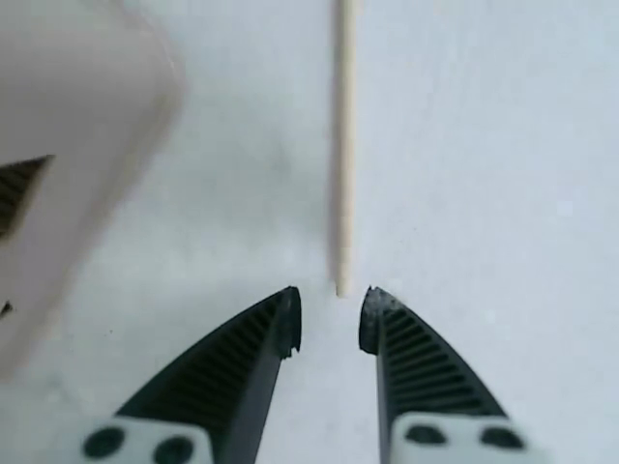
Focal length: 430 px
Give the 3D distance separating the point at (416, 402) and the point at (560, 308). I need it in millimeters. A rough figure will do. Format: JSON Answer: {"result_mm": 96}
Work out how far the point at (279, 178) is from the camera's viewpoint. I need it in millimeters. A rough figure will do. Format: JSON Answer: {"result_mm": 143}
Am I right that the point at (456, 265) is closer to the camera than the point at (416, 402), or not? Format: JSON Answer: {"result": false}
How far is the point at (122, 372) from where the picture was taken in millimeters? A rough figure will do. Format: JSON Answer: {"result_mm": 162}
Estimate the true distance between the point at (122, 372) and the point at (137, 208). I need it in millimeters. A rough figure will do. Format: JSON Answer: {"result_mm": 63}
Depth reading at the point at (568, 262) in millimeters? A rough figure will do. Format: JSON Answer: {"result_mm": 152}
